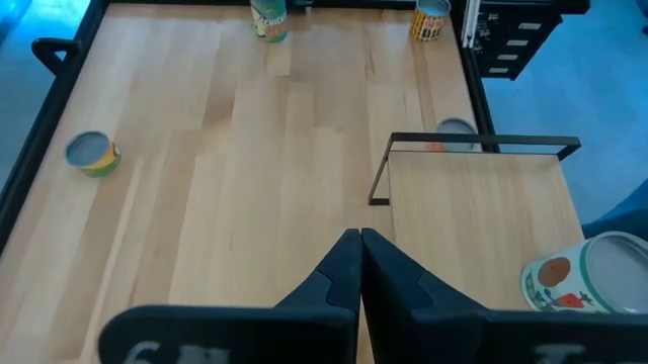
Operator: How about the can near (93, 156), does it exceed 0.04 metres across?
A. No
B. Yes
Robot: B. Yes
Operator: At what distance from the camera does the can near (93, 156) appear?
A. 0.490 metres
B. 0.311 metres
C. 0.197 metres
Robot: A. 0.490 metres
